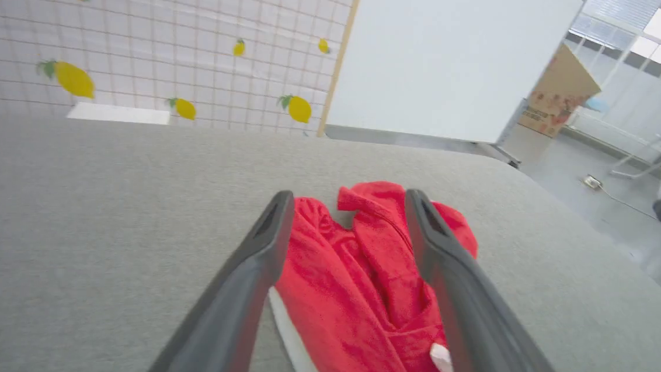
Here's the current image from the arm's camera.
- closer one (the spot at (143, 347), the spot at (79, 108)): The spot at (143, 347).
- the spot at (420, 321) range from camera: 199 millimetres.
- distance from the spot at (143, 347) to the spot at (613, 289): 508 millimetres.
